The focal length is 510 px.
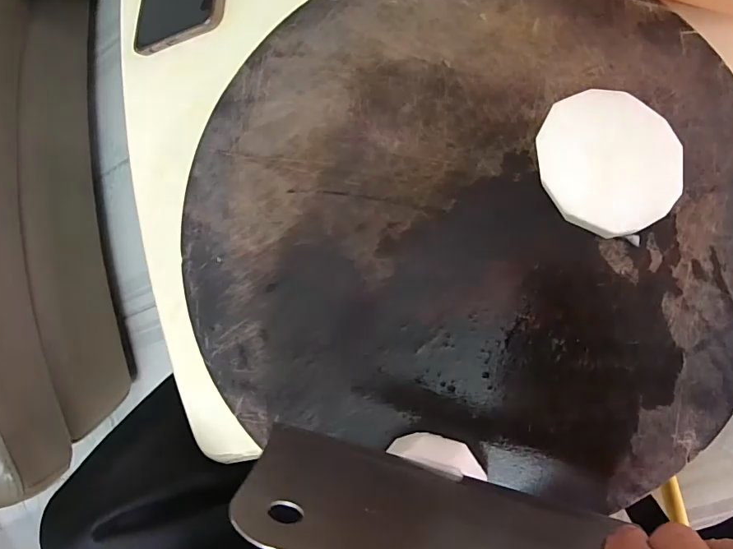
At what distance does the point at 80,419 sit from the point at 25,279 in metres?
0.259

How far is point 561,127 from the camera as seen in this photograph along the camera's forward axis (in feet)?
0.594

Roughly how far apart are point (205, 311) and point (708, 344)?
10.16 inches

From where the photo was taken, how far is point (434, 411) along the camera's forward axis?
0.234 meters

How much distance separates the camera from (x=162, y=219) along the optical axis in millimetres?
330

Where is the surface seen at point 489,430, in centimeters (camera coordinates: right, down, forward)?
(5.8, 7.4, 22.6)

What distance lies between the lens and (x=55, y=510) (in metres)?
0.262

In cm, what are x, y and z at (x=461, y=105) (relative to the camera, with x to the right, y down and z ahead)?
(4.2, -8.1, 22.7)

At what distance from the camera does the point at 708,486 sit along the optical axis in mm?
605

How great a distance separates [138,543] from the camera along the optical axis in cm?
25.0

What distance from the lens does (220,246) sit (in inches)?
10.50

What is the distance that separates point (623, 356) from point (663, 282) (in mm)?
39

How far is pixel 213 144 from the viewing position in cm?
26.7

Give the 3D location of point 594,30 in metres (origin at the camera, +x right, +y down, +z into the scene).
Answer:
(0.102, -0.123, 0.207)

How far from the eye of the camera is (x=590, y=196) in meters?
0.179
